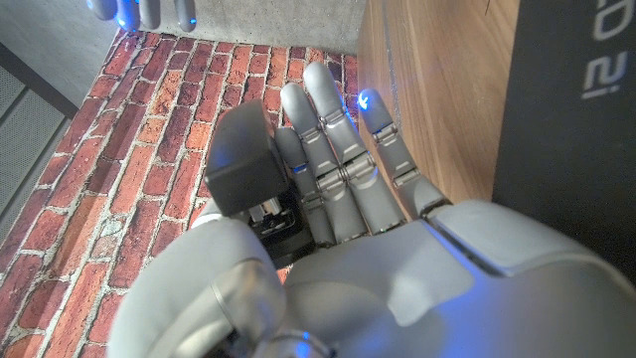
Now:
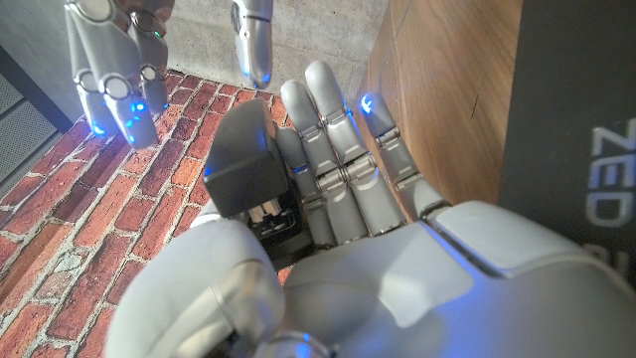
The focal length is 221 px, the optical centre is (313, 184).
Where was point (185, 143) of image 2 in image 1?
[191, 108]
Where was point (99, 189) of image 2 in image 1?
[121, 161]
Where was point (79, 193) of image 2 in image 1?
[104, 167]
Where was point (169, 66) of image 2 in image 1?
[161, 29]
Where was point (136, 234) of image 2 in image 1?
[164, 197]
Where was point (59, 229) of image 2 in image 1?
[95, 200]
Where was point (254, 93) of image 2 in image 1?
[251, 48]
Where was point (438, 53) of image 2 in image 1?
out of view
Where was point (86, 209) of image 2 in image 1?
[114, 180]
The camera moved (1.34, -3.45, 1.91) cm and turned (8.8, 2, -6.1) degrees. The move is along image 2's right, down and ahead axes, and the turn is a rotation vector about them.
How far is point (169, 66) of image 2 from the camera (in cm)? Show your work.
Same point in image 1: (161, 29)
Lens distortion: small, but non-square pixels can throw off triangulation
Depth ≈ 87.6 cm
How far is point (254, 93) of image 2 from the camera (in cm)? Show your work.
Same point in image 1: (251, 48)
Lens distortion: small, but non-square pixels can throw off triangulation
Depth ≈ 86.3 cm
